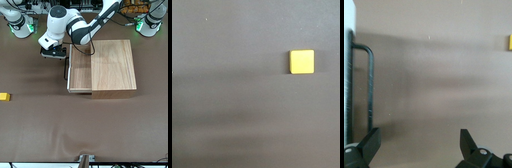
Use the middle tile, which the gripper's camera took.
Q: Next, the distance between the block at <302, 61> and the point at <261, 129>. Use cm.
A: ~20.2 cm
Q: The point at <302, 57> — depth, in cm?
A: ~47.2 cm
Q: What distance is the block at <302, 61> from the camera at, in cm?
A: ~47.4 cm
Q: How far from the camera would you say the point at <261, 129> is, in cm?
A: ~55.4 cm
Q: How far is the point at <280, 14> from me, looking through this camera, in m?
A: ~0.500 m
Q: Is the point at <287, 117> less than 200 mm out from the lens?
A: Nope
